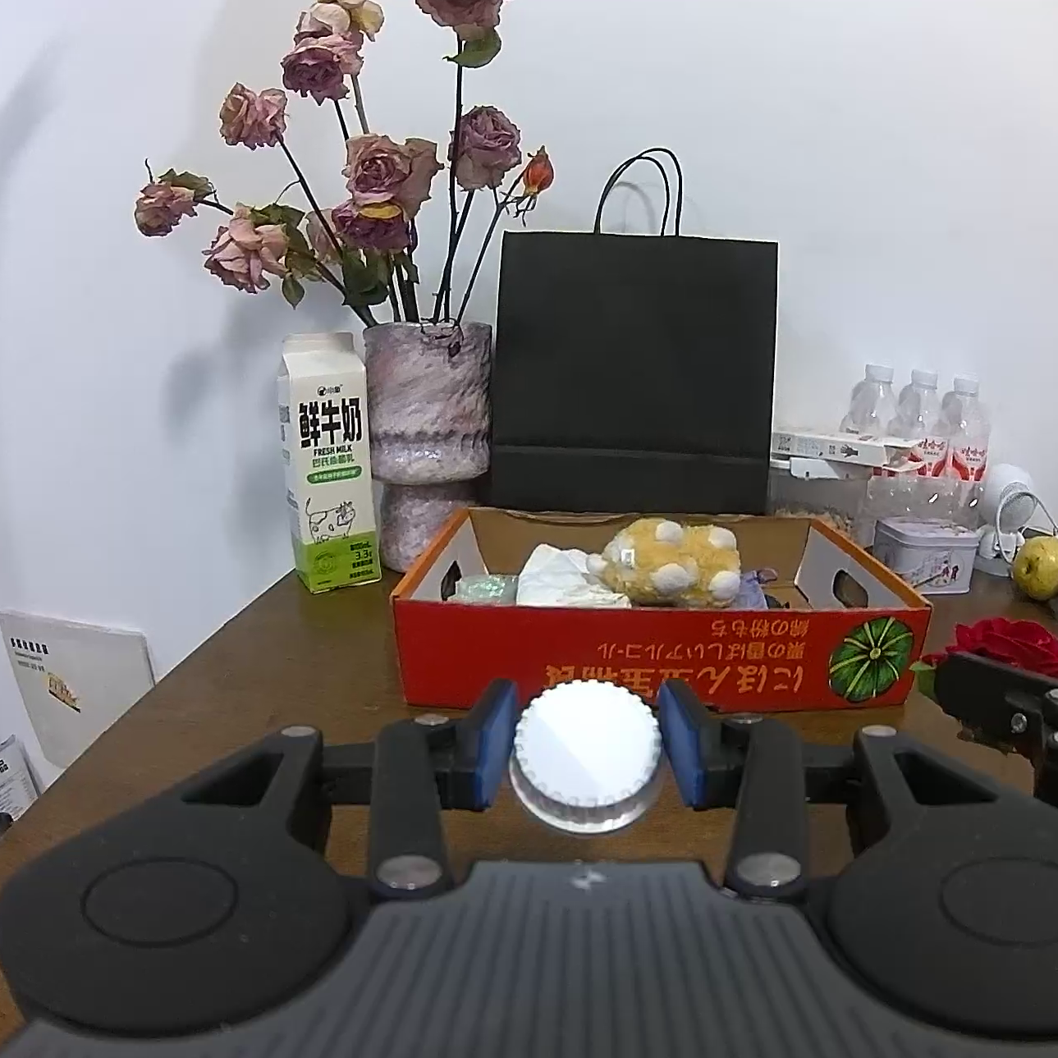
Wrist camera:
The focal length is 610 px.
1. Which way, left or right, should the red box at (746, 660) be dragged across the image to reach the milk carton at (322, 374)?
left
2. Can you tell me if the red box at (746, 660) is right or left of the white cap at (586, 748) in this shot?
right
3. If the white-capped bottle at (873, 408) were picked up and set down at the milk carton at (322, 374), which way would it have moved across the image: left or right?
left
